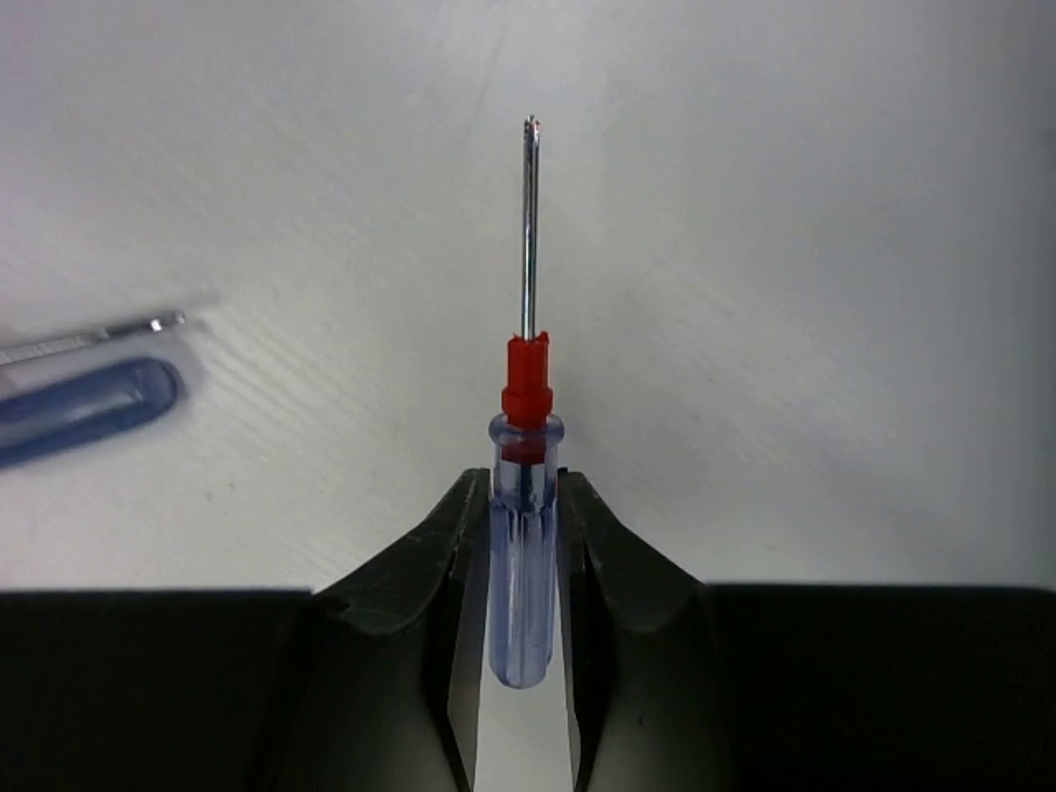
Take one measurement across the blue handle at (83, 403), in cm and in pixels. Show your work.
Actual size ≈ 1.8 cm
Edge pixels: (75, 376), (95, 441)
Size in pixels = √((95 − 75)² + (441 − 376)²) = 68 px
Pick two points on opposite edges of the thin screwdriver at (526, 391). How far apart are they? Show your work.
Actual size ≈ 12.7 cm
Edge pixels: (526, 121), (526, 687)
Size in pixels = 687 − 121 = 566 px
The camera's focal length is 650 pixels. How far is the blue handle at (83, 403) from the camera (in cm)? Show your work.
Depth = focal length × actual size ÷ size in pixels = 650 × 1.8 ÷ 68 = 17.2 cm
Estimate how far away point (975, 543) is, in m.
0.186
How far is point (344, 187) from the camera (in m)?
0.155
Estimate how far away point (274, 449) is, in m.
0.178
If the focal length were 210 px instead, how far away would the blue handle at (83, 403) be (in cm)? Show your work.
Depth = focal length × actual size ÷ size in pixels = 210 × 1.8 ÷ 68 = 5.6 cm
